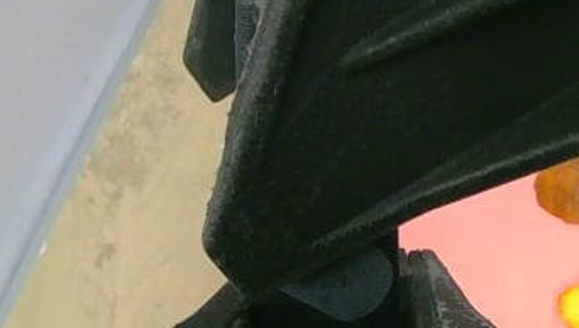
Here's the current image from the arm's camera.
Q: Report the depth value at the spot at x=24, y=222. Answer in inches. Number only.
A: 27.7
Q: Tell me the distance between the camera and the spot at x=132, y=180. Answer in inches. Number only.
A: 26.5
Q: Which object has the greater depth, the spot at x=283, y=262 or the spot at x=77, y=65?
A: spot at x=77, y=65
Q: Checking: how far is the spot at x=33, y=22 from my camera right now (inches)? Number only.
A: 27.3
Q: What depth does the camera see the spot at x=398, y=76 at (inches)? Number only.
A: 3.5
